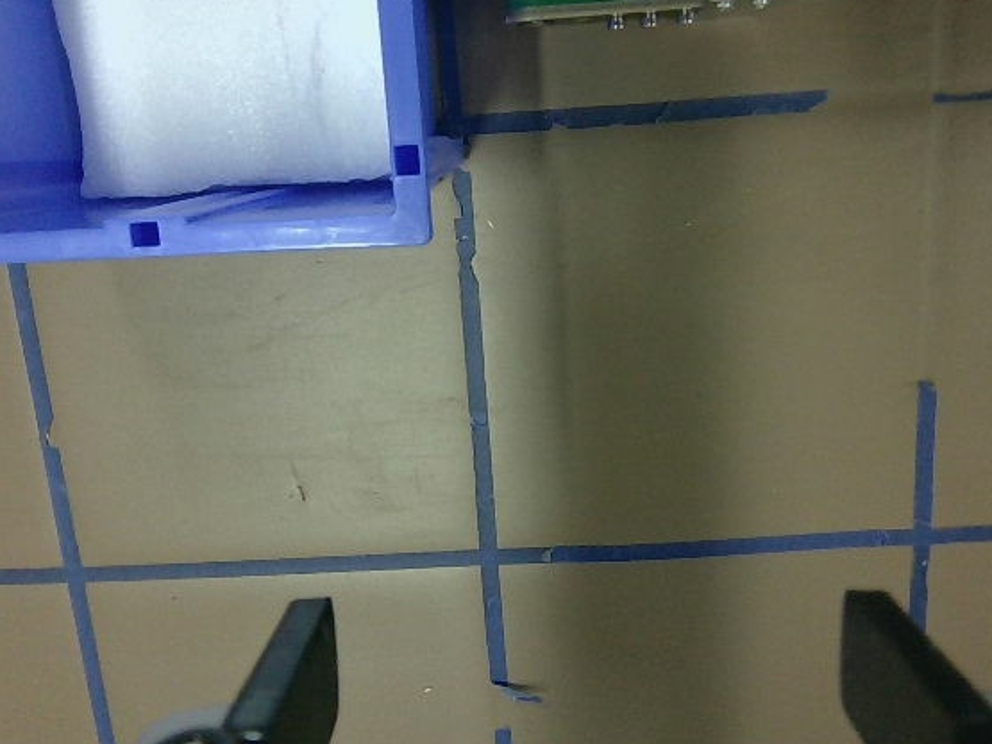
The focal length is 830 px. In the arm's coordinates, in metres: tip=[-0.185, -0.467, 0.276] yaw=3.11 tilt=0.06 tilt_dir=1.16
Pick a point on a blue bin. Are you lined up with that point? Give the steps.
Blue bin: at (15, 208)
Going straight down, the gripper lands at: (556, 338)
Error right in the image ≈ -0.234 m
Error up in the image ≈ 0.076 m
Image right, in the arm's axes = (cos(yaw), sin(yaw)) = (cos(3.11), sin(3.11)) = (-1.000, 0.032)
Image up, in the arm's axes = (-sin(yaw), cos(yaw)) = (-0.032, -1.000)
Move = error right × image right + error up × image up = -0.234 × (-1.000, 0.032) + 0.076 × (-0.032, -1.000) = (0.232, -0.083) m
Goal = tip + move = (-0.185, -0.467) + (0.232, -0.083) = (0.047, -0.550) m
Length of the move = √(0.232² + (-0.083)²) = 0.246 m
Lined up (within 0.02 m)? 0.246 ≥ 0.02, so no
